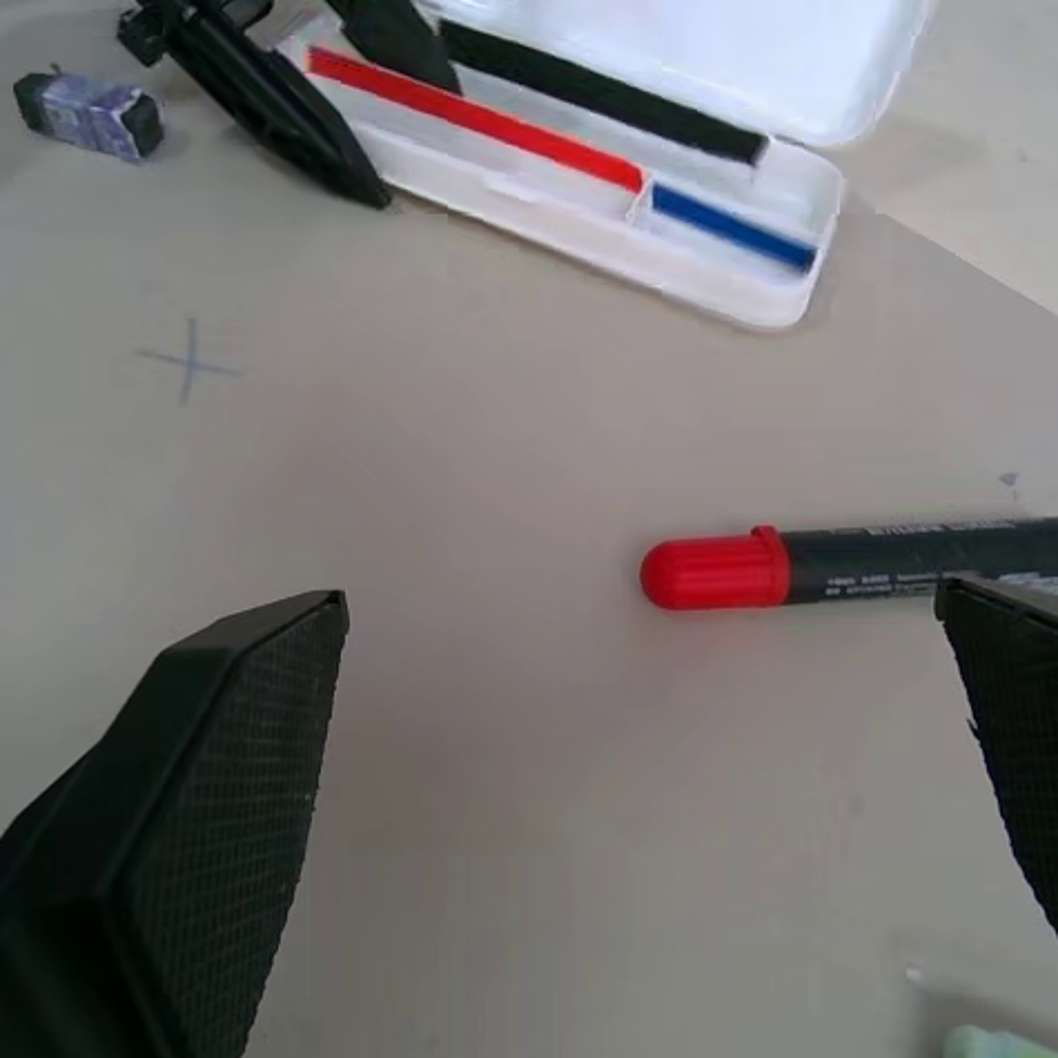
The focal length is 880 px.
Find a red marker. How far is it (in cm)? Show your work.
Position in the image: (878, 555)
Edge pixels: (876, 529), (881, 598)
Apparent size = √((881 − 876)² + (598 − 529)²) = 69 px
True size ≈ 1.7 cm
Distance = focal length × true size / apparent size = 880 × 1.7 / 69 = 21.7 cm
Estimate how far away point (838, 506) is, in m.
0.231
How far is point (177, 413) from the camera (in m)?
0.209
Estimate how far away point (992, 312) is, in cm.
29.1
